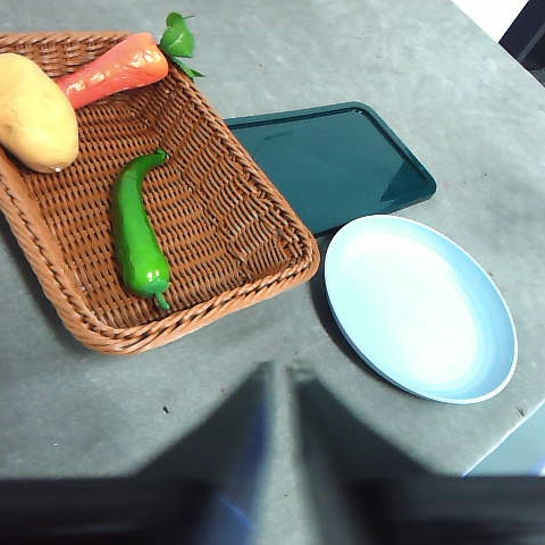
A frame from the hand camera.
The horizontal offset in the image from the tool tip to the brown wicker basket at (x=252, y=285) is 2.0 centimetres left.
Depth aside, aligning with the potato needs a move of 17.8 centimetres left and 5.1 centimetres up.
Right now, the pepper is 26.3 centimetres from the gripper tips.
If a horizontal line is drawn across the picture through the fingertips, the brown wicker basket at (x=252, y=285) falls above it.
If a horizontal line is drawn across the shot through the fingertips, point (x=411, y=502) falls below it.
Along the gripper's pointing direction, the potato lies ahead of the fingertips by 26.2 centimetres.
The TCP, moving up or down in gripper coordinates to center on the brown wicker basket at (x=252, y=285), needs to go 5.8 centimetres down.
